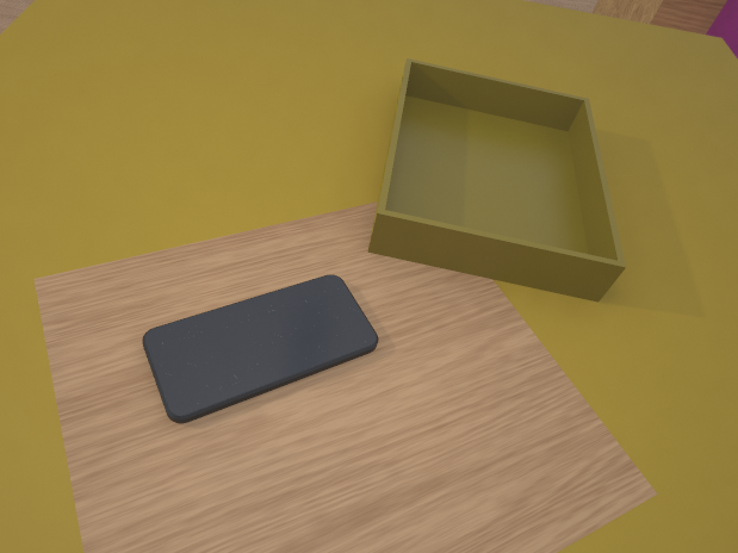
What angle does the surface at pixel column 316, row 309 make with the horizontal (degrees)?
0
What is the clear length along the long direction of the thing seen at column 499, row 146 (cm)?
22
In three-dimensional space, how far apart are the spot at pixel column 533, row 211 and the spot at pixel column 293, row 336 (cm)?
25
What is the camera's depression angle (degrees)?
49
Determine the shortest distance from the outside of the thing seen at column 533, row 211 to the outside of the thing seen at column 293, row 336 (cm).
4
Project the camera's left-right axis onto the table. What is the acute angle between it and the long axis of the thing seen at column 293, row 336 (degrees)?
29
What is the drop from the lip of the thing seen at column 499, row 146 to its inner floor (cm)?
4
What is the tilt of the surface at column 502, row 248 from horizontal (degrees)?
90
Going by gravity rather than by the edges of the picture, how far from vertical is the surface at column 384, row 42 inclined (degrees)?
90
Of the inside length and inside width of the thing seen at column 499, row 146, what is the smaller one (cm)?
18
